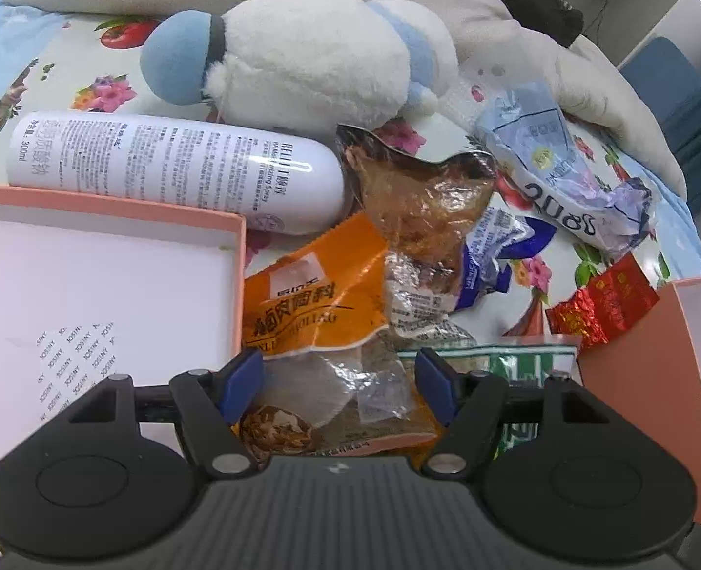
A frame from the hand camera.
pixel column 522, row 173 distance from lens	33 cm
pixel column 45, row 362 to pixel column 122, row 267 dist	7 cm
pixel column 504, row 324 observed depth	27 cm
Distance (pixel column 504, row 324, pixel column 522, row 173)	16 cm
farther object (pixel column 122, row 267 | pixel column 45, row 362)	pixel column 122, row 267
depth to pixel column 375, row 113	21 cm
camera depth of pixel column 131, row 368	16 cm
